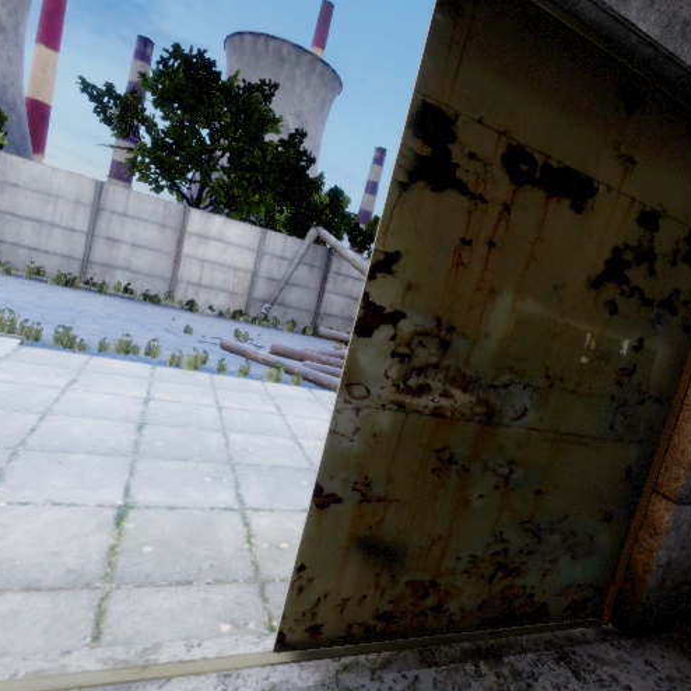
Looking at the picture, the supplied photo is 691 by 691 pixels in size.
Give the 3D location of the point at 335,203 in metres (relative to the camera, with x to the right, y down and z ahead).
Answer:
(-0.49, -7.63, 24.17)

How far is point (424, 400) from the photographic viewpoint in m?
2.61

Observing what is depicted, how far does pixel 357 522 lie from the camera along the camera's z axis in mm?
2626

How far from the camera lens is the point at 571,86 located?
2.51m

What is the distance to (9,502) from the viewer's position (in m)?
3.65

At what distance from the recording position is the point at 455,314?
2.56 m

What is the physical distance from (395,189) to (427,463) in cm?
160

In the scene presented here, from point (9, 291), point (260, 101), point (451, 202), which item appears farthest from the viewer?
point (260, 101)

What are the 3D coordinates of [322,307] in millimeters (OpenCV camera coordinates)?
(-945, -1671, 19603)

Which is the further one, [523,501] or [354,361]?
[523,501]

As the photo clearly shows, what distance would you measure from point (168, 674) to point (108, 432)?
3.49 meters

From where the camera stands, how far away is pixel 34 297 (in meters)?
12.3

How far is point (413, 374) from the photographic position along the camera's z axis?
2.55 metres

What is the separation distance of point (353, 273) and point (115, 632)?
1771cm

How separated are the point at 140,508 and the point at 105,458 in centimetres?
102

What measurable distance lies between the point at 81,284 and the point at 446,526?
16.6 metres

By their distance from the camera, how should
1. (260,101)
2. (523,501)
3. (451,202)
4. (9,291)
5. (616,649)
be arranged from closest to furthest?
(451,202)
(523,501)
(616,649)
(9,291)
(260,101)

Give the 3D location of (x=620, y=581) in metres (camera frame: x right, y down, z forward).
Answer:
(2.26, 1.93, 3.53)

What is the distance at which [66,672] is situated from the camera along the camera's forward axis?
7.60 ft

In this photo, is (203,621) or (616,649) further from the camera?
(616,649)

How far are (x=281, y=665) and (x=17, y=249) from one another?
17.7 meters

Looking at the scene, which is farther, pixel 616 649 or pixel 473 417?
pixel 616 649

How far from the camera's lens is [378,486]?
262 cm
